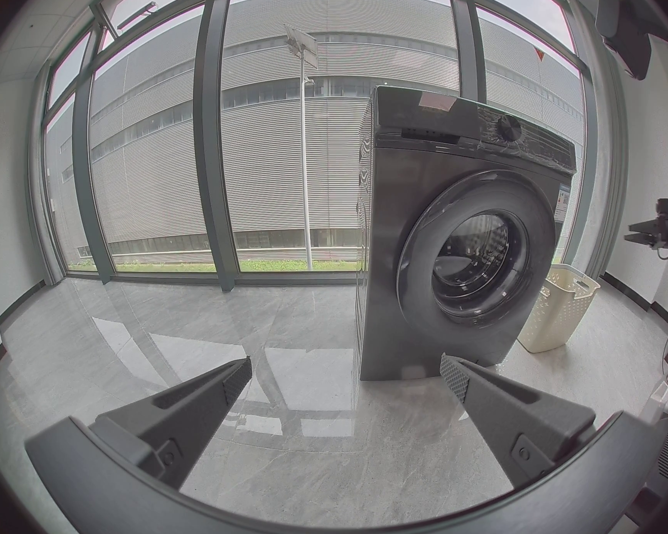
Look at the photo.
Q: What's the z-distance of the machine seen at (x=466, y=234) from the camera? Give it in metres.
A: 0.435 m
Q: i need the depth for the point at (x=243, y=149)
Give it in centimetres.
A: 98.7 cm
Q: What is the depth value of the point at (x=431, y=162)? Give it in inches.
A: 13.1 in
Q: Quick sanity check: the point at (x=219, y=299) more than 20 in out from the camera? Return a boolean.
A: True
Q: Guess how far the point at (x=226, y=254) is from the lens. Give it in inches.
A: 46.1 in
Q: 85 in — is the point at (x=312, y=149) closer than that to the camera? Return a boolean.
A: True
